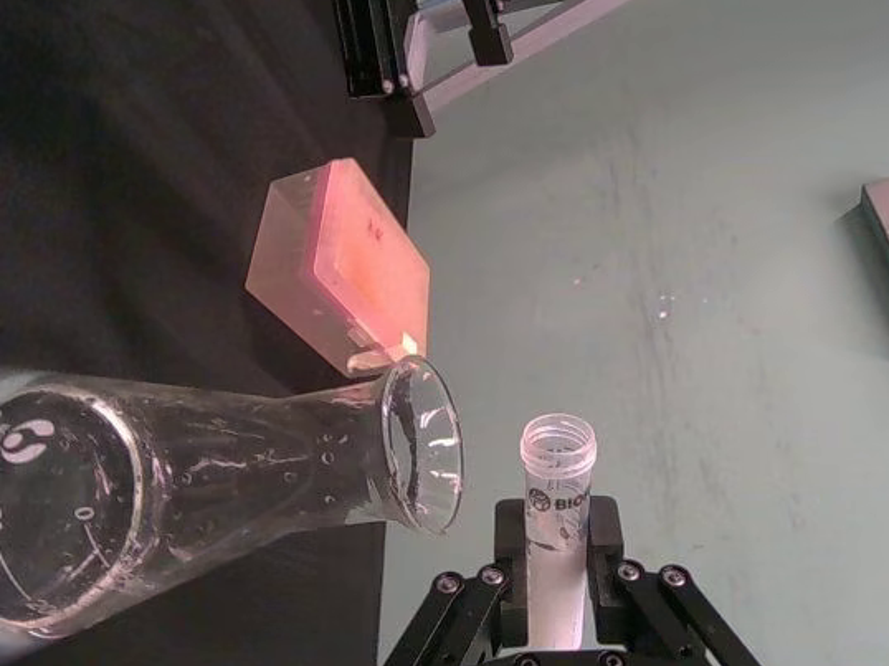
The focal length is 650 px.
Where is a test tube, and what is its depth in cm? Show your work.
Location: (560, 503)
Edge pixels: (524, 531), (587, 531)
Span in pixels = 587 − 524 = 63 px
Real span ≈ 1.4 cm
Depth = focal length × real span / span in pixels = 650 × 1.4 / 63 = 14.4 cm
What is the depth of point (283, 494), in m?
0.15
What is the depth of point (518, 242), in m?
0.97
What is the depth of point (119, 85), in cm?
28.2
